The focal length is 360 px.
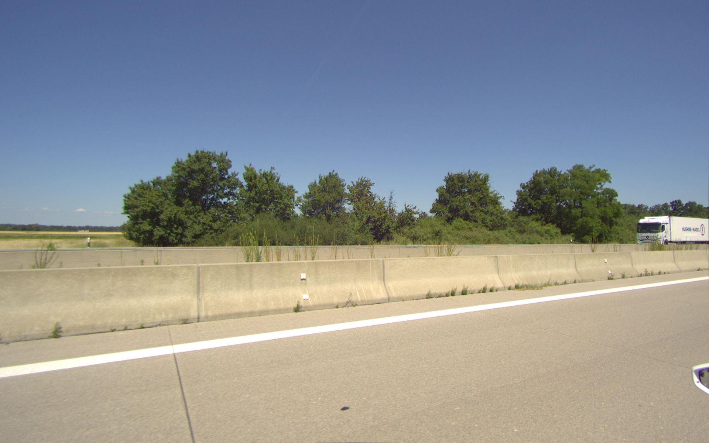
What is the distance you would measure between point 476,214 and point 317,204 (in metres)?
22.1

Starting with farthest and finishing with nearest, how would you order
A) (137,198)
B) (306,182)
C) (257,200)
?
(306,182), (257,200), (137,198)

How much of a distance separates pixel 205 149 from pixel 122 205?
7966 mm

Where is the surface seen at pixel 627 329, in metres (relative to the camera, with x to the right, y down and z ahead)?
(4.06, 1.53, 5.47)

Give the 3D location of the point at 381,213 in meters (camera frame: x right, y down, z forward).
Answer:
(2.55, -1.08, 38.50)

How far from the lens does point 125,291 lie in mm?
5185

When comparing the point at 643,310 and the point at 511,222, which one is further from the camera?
the point at 511,222

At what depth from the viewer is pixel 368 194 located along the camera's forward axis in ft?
134

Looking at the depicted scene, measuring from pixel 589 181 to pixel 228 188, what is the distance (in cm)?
5266

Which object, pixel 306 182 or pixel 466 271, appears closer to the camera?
pixel 466 271

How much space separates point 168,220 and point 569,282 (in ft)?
93.2

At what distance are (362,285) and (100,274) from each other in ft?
14.0

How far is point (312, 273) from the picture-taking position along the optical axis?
6616mm

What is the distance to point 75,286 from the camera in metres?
4.93

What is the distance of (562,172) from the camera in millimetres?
63535

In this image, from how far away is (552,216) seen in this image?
57657 millimetres

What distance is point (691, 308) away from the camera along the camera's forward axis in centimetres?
706

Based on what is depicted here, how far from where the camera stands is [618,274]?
12029 mm

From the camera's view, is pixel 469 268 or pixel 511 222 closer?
pixel 469 268

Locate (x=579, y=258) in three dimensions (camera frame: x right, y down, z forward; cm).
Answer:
(690, 102, 1131)

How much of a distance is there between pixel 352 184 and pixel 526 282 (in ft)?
108

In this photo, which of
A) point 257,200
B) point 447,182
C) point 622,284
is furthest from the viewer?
point 447,182

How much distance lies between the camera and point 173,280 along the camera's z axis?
550 cm
